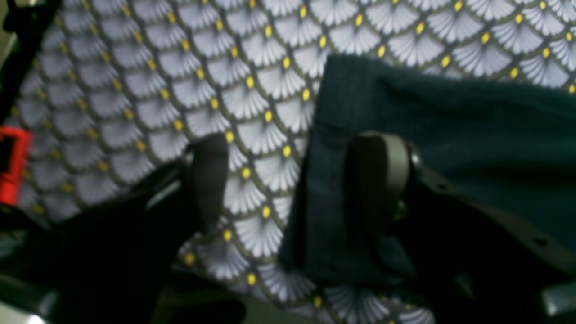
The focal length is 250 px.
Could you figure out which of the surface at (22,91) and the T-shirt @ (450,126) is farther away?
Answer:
the surface at (22,91)
